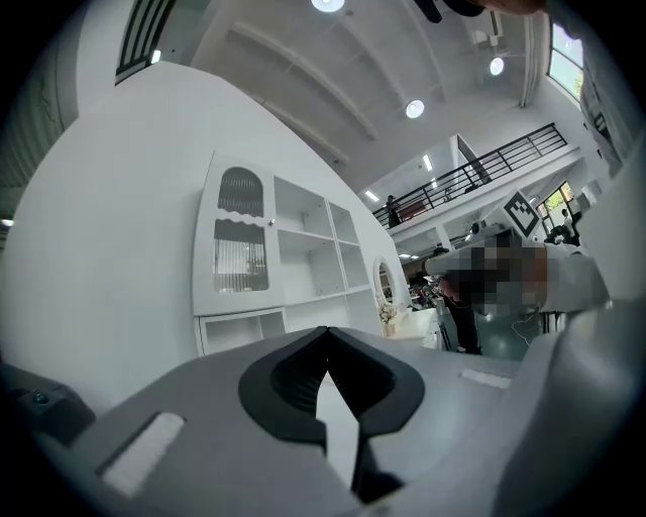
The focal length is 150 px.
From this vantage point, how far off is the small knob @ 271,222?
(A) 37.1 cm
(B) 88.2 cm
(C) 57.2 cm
(C) 57.2 cm

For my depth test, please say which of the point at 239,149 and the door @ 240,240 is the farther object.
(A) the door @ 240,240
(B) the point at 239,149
(B) the point at 239,149

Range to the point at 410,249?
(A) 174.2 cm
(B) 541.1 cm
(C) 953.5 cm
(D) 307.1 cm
(B) 541.1 cm

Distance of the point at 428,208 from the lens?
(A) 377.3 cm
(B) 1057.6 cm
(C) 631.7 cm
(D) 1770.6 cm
(A) 377.3 cm

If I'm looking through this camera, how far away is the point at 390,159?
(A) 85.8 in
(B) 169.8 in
(B) 169.8 in

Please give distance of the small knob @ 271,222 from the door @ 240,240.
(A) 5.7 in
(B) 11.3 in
(A) 5.7 in

